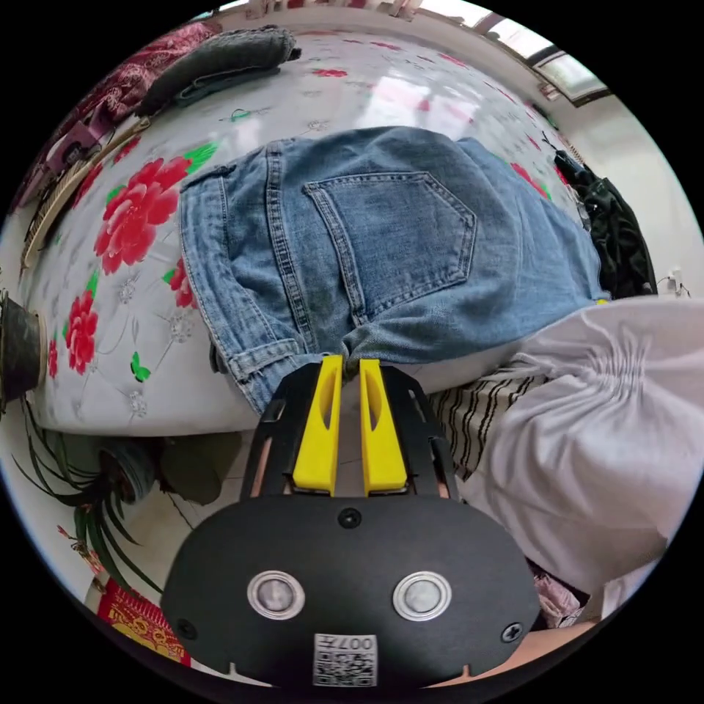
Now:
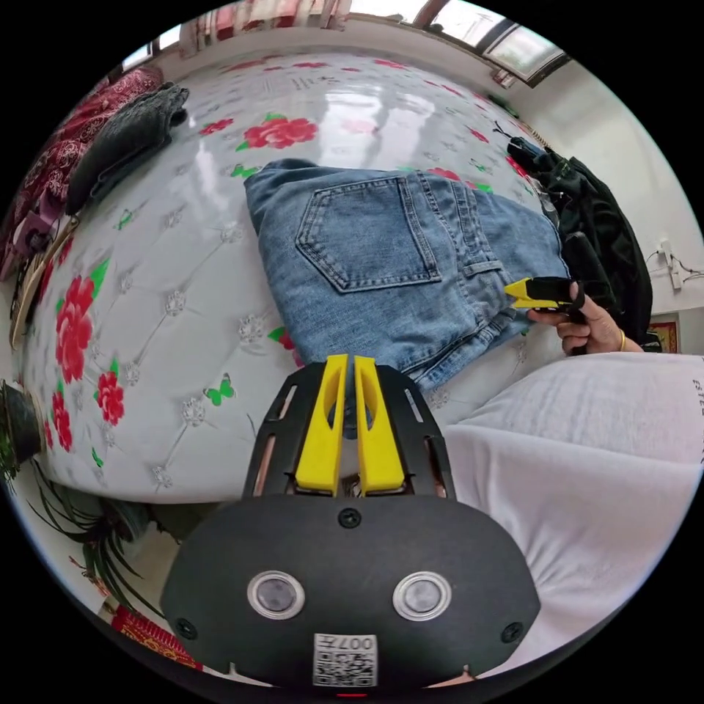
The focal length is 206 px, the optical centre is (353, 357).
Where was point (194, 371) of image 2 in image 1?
hidden
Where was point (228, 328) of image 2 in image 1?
hidden
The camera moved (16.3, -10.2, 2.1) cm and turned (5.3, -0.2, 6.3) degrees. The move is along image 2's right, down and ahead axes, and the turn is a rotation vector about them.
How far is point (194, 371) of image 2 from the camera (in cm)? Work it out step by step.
Match in image 1: hidden, so can't triangulate
Depth ≈ 17.8 cm
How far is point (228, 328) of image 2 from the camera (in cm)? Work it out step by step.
Match in image 1: hidden, so can't triangulate
Depth ≈ 18.9 cm
